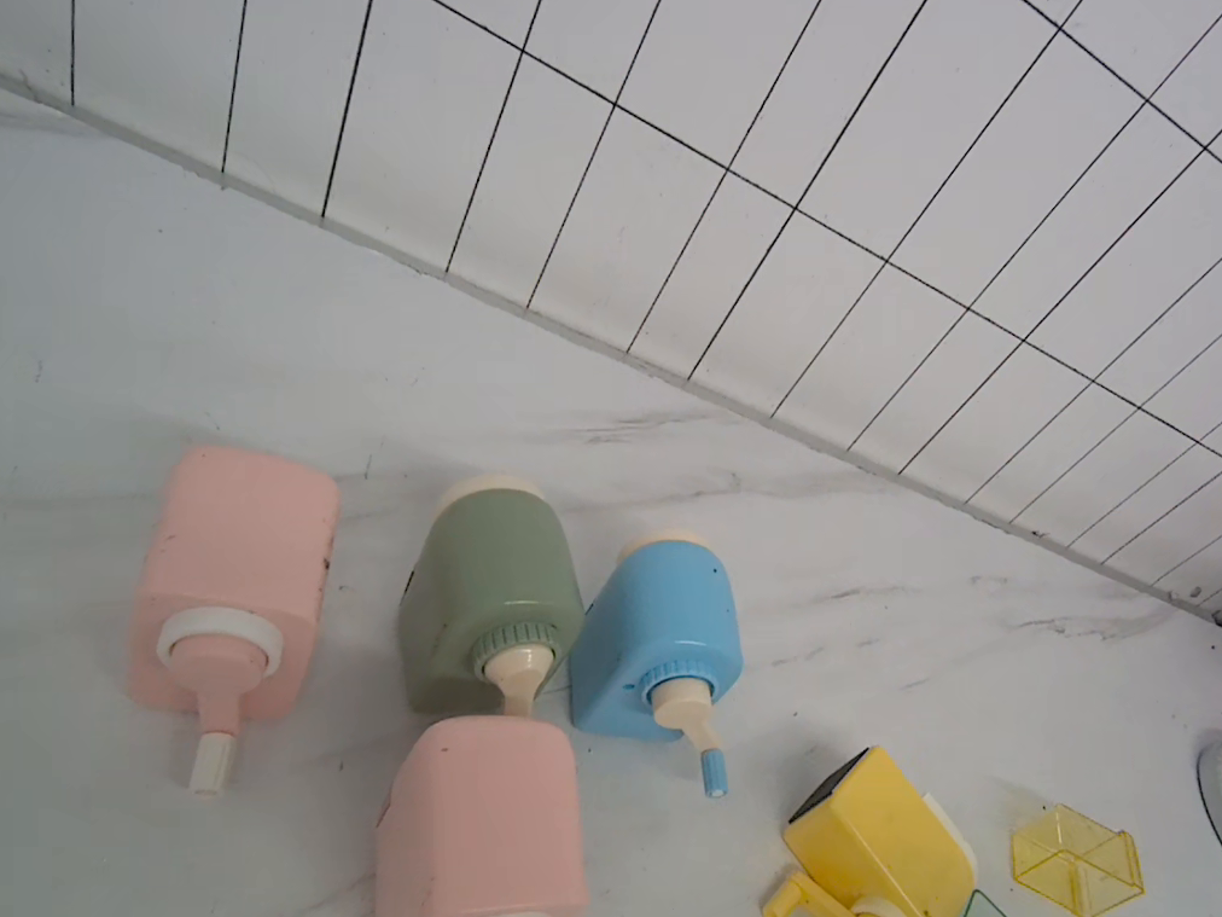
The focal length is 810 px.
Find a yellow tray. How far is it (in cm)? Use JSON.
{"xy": [1076, 862], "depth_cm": 46.6}
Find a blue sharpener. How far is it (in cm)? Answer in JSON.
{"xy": [659, 632], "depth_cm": 34.0}
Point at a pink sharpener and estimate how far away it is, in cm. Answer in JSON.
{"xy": [233, 568], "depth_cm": 26.2}
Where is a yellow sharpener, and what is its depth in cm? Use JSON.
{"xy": [879, 852], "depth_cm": 38.1}
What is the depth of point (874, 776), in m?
0.41
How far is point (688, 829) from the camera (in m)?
0.39
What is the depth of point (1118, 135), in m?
0.51
